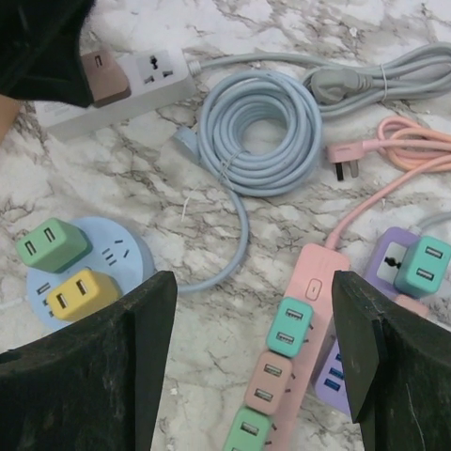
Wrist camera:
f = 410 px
How far are you from the plug @ (x=55, y=244)? Measure from the fingertips.
approx. 23.8 cm
How far in front of the tool tip does the purple plastic power strip @ (x=398, y=239) sit along the tool axis, ignoring sideways offset?
approx. 13.3 cm
The gripper needs to line up with the purple plastic power strip @ (x=398, y=239); what side-to-side move does that take?
right 11.5 cm
